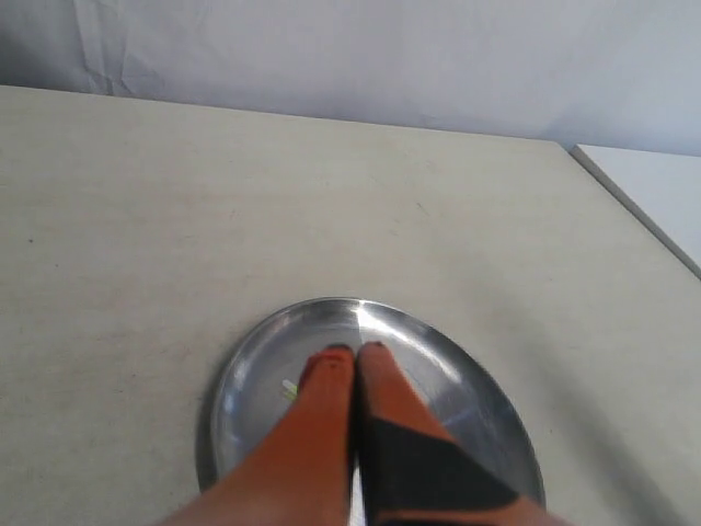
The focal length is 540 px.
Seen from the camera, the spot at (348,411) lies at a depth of 9 centimeters.
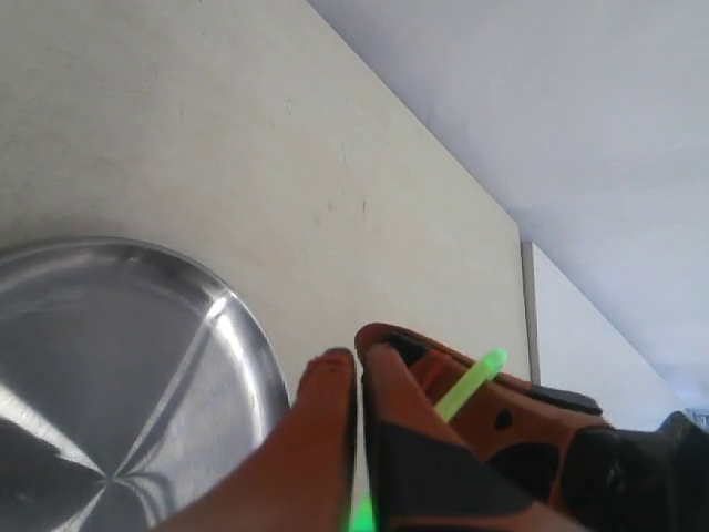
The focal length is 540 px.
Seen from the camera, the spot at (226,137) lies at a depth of 44 centimeters.
